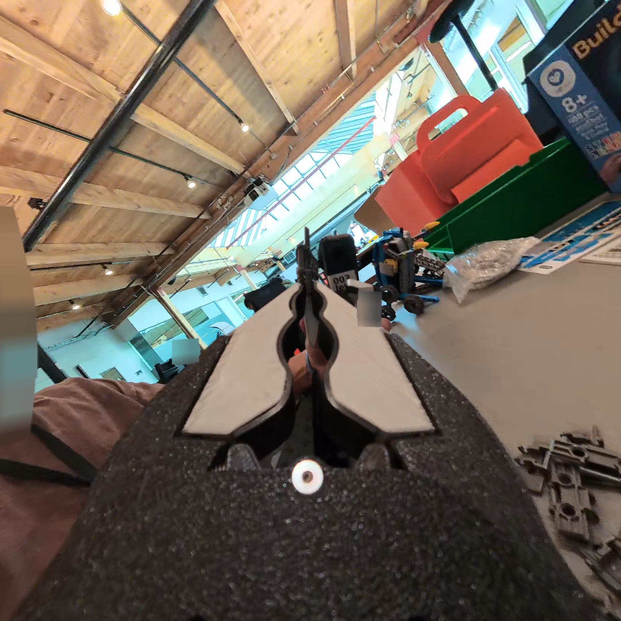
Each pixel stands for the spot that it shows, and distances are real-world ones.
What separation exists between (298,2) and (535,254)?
14.023 ft

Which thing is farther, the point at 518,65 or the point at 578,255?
the point at 518,65

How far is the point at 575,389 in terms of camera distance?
0.592 ft

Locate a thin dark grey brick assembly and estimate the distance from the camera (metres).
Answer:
(305,262), 0.140 metres

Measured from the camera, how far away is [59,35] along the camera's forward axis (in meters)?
1.993

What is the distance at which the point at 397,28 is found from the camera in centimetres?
420.2

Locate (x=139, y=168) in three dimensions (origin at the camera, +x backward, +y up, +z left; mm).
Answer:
(-3575, 1942, 2350)

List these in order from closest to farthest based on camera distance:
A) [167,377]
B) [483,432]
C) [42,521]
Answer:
[483,432]
[42,521]
[167,377]

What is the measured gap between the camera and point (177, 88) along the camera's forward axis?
295.0 cm

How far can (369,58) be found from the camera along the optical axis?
171.35 inches

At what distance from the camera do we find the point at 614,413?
0.154m

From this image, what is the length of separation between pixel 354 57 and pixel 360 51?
1.915ft

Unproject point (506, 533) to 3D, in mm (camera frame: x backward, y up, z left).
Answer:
(-47, -40, -36)

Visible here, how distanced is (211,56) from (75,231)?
293.0cm

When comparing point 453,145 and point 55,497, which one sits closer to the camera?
point 55,497

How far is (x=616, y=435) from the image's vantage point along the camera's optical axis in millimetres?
144

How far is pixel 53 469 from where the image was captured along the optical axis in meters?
0.299

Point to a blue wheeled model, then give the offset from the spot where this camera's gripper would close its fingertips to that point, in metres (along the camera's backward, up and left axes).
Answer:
(399,268), offset (-0.339, 0.063, -0.169)

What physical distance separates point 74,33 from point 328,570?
3.502m
